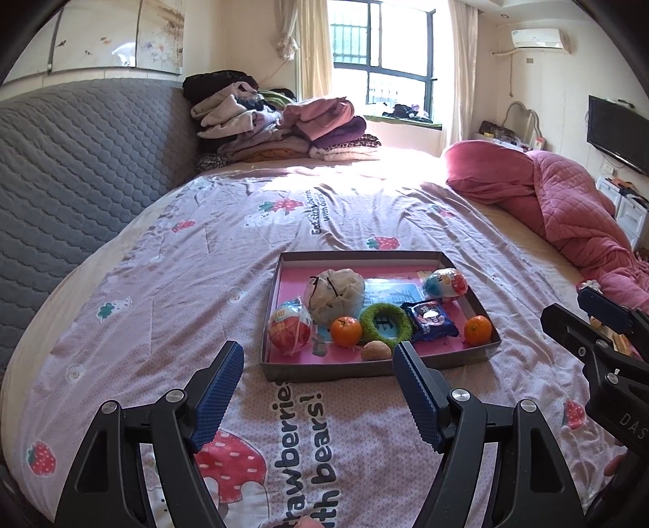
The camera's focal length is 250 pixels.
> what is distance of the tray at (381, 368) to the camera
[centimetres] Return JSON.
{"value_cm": 25.6}
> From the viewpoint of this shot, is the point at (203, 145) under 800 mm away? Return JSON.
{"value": false}
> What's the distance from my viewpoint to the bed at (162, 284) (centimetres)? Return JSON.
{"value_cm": 38.5}
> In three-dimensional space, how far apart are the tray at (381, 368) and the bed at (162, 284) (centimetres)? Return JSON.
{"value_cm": 38.2}
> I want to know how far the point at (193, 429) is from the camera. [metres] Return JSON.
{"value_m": 0.060}
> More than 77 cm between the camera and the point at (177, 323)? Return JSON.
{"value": false}
